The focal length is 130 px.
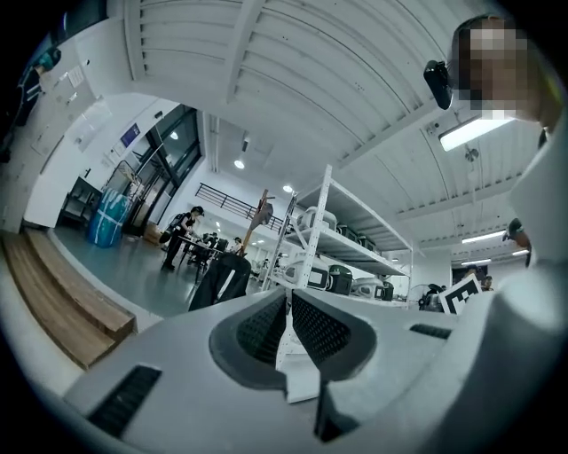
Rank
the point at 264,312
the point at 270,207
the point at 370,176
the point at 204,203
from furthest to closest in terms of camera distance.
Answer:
the point at 204,203 > the point at 370,176 > the point at 270,207 > the point at 264,312

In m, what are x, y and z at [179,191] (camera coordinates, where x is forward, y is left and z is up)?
(4.600, 4.408, 1.359)

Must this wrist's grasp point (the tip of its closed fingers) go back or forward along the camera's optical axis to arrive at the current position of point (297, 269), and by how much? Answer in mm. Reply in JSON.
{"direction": "forward", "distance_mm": 843}

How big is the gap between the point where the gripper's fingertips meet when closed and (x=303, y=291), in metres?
0.01

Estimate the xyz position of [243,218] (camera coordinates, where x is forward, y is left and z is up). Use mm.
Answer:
(6364, 2090, 260)

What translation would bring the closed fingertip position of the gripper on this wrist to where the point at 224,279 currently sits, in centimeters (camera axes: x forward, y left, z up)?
(69.5, 42.1, -31.9)

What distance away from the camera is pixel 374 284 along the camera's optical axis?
1.26 metres

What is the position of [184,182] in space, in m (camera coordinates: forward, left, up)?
(4.737, 4.332, 1.770)

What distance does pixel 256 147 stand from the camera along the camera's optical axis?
4.62m

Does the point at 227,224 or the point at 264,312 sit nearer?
the point at 264,312

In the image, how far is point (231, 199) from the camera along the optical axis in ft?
20.83

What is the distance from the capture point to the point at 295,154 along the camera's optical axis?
192.3cm

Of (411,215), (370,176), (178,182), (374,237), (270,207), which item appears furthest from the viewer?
(178,182)

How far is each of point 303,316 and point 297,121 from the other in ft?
6.72

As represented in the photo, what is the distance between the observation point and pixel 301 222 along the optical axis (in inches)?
41.96

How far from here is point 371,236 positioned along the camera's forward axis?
67.17 inches

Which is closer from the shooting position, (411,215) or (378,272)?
(378,272)

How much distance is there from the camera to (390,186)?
1988 mm

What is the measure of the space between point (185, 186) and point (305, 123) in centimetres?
551.2

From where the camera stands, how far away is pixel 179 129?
306.5 cm

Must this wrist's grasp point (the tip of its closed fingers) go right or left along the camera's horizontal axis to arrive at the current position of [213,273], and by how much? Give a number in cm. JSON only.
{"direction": "left", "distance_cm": 48.2}

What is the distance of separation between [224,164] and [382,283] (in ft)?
24.27

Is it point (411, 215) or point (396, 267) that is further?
point (411, 215)

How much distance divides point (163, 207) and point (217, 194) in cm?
255.6

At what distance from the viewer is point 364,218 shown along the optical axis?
53.70 inches

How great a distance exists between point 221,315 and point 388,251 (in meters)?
2.70

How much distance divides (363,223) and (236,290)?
149.2cm
